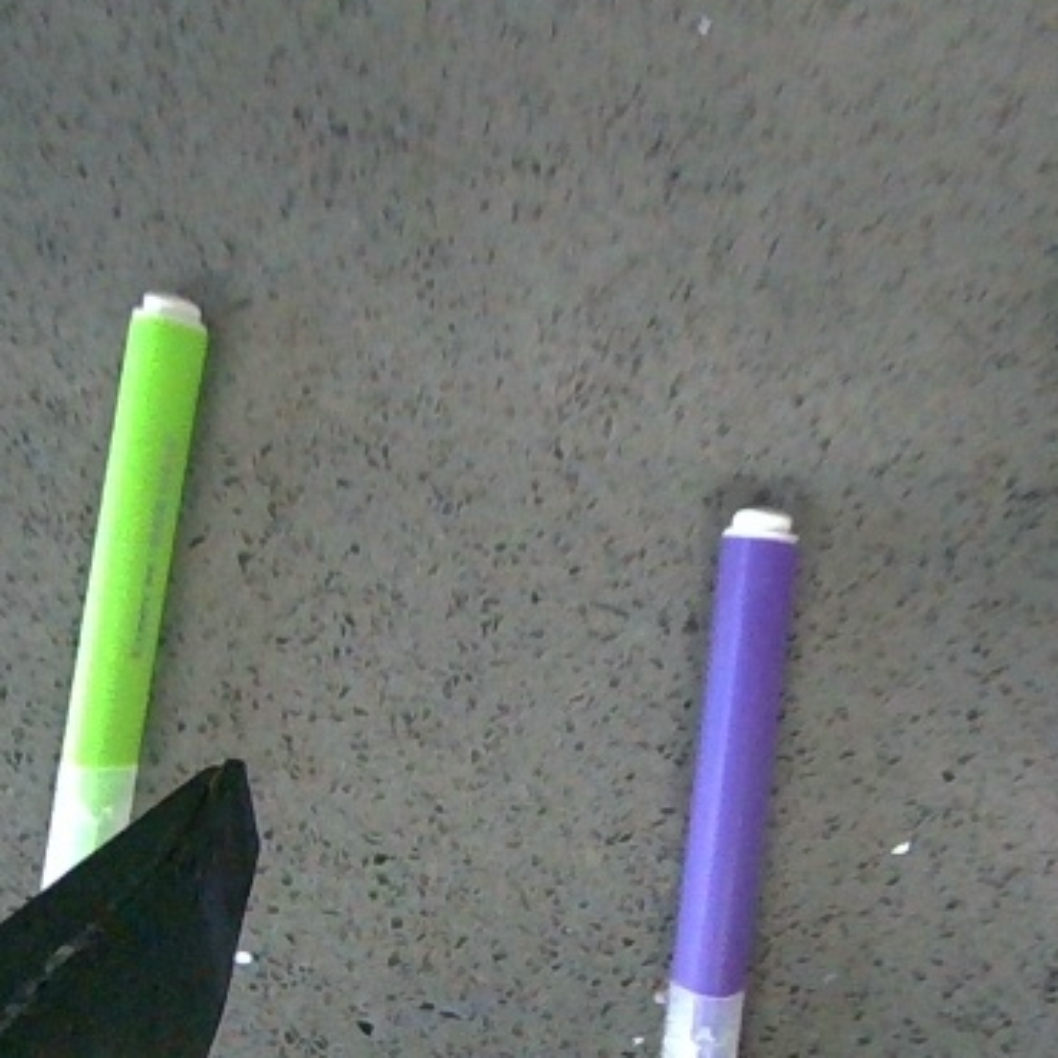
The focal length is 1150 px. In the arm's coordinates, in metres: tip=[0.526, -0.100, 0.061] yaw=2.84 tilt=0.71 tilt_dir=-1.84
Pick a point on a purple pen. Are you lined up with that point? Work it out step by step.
Purple pen: at (734, 757)
Going straight down, the gripper lands at: (648, 797)
Error right in the picture ≈ 0.016 m
Error up in the picture ≈ 0.008 m
Picture right, in the arm's axes = (cos(yaw), sin(yaw)) = (cos(2.84), sin(2.84)) = (-0.955, 0.297)
Picture up, in the arm's axes = (-sin(yaw), cos(yaw)) = (-0.297, -0.955)
Move = error right * picture right + error up * picture up = 0.016 * (-0.955, 0.297) + 0.008 * (-0.297, -0.955) = (-0.018, -0.003) m
Target = tip + move = (0.526, -0.100) + (-0.018, -0.003) = (0.508, -0.103) m
Distance to move = sqrt((-0.018)^2 + (-0.003)^2) = 0.018 m
Lined up (within 0.02 m)? 0.018 < 0.02, so yes
